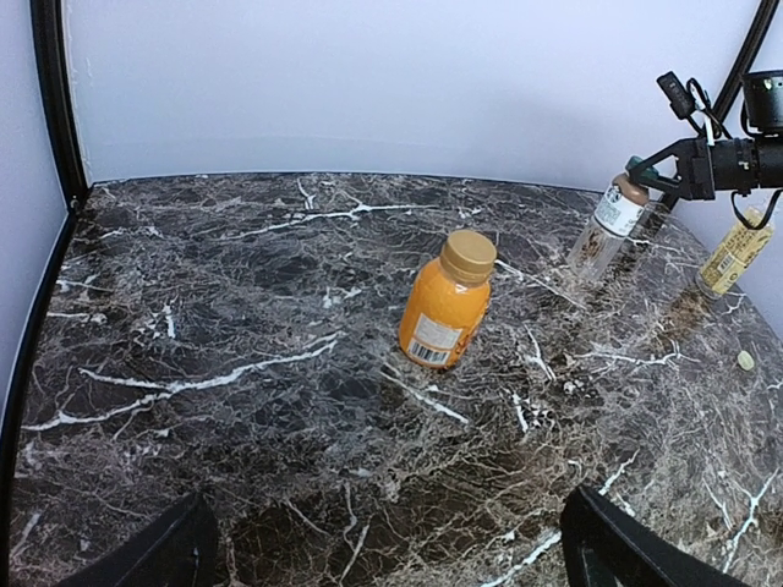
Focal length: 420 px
The breadth of the close-up bottle at column 449, row 296 is about 0.06 meters.
The depth of the white label at column 618, row 214 is 0.43 meters.
A string stretched from the close-up bottle at column 449, row 296 to the yellowish bottle at column 743, row 243 would measure 0.56 meters.
Between the close-up bottle at column 449, row 296 and the yellowish bottle at column 743, row 243, the one closer to the camera is the close-up bottle.
